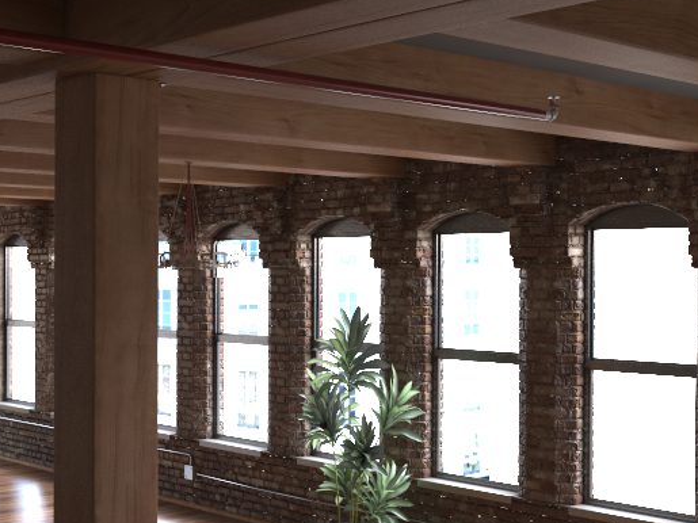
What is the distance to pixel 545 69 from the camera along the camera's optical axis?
6.22 m

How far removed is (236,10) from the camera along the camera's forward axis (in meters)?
3.58

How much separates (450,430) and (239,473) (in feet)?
8.50

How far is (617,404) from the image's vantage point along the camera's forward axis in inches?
338

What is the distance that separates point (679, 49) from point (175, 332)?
8.70 meters

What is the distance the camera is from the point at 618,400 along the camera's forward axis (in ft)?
28.1

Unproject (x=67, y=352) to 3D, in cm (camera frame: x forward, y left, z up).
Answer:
(451, 107, -35)

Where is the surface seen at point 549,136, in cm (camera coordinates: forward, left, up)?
(868, -143, 89)

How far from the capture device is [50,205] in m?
13.9

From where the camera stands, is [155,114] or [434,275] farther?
[434,275]

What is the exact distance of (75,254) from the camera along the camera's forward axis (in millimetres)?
4469

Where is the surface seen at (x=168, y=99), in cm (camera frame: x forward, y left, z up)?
(639, 96, 87)

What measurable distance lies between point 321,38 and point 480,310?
19.5 ft

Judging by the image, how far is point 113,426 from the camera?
4427 millimetres

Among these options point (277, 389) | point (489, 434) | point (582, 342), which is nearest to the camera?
point (582, 342)

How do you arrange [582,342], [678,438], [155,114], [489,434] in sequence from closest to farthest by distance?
1. [155,114]
2. [678,438]
3. [582,342]
4. [489,434]

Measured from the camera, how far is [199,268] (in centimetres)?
807

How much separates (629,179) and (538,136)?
721mm

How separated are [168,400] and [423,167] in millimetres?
4393

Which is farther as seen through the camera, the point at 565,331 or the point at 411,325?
the point at 411,325

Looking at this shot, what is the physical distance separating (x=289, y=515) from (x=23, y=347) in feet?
17.8

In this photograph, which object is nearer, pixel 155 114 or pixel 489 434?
pixel 155 114

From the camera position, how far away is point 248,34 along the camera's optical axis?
372cm
